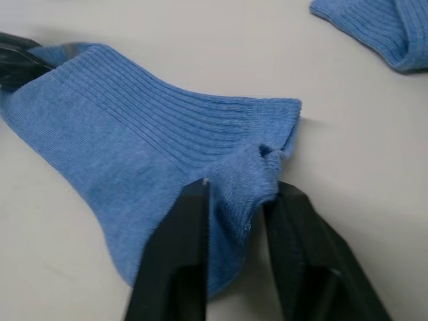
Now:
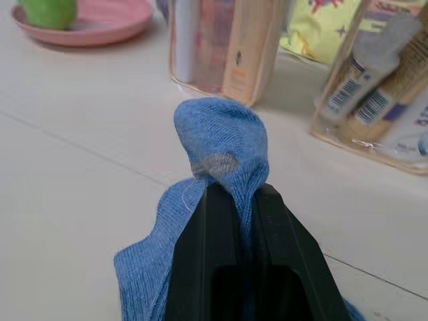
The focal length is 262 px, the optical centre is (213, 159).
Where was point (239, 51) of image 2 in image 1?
out of view
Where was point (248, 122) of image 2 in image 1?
moved
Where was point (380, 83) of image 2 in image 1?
out of view
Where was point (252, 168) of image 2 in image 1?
moved
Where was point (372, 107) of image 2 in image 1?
out of view
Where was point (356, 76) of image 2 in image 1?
out of view
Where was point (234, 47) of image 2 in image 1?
out of view
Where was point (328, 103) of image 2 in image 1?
out of view
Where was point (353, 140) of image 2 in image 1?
out of view
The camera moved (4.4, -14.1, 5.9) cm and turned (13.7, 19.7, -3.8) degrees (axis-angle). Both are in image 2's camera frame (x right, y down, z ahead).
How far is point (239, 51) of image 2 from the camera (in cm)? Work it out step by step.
In image 1: out of view, so can't triangulate
Depth ≈ 25.0 cm
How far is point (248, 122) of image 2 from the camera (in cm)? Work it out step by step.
In image 1: it moved, so can't triangulate
Depth ≈ 10.0 cm
